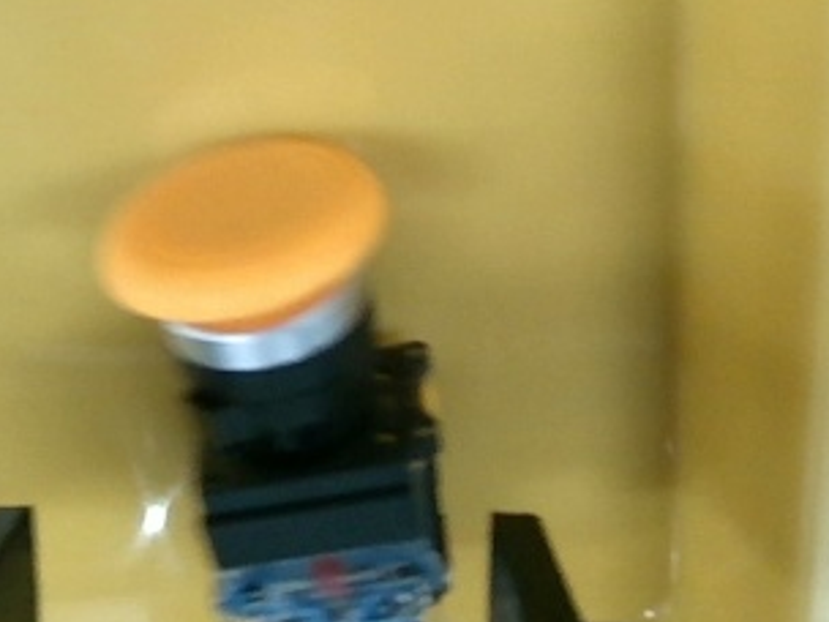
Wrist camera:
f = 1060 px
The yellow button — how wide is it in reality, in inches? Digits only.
1.5
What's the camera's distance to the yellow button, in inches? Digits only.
5.7
